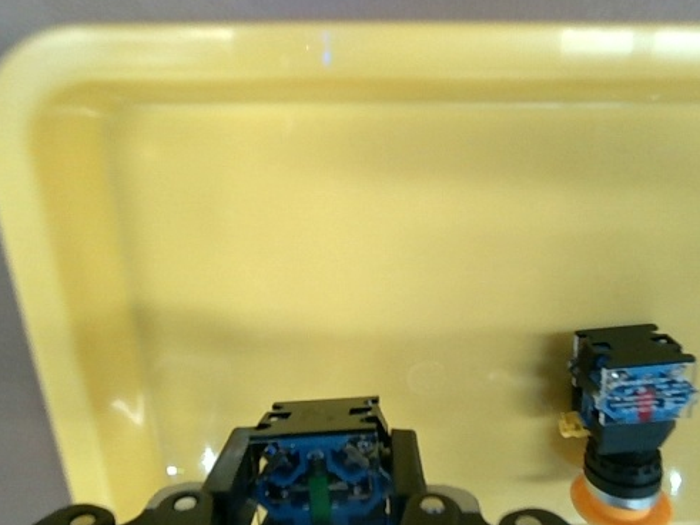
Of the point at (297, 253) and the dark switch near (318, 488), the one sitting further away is the point at (297, 253).
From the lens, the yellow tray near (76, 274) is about 0.18 meters away.
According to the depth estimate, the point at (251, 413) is 0.23 meters from the camera.
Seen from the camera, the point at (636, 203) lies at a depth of 0.20 meters.
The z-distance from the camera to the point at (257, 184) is 0.19 meters.
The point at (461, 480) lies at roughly 0.25 meters from the camera.
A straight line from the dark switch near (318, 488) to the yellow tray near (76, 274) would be 0.11 meters long.
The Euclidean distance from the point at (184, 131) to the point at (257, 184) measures 0.03 meters.
